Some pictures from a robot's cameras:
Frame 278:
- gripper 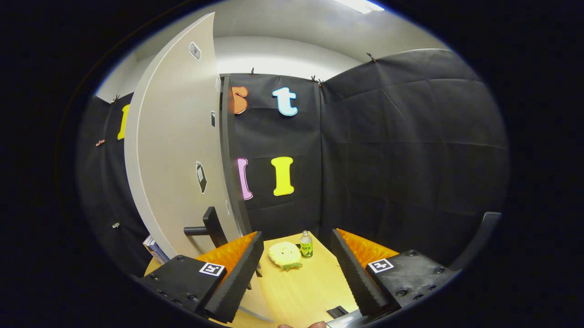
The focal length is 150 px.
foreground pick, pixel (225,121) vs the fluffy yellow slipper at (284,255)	Pixel (225,121)
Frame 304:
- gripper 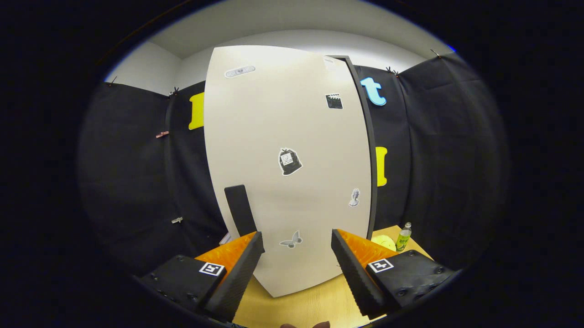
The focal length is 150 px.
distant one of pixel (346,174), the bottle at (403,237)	The bottle at (403,237)
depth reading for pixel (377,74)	822 millimeters
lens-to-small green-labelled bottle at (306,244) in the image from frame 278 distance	683 millimeters
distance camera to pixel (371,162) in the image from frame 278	832 millimeters
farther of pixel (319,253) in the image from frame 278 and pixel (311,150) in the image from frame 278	Pixel (311,150) in the image from frame 278
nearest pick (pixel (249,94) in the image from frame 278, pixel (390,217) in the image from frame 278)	Pixel (390,217) in the image from frame 278
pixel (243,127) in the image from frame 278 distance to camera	929 millimeters
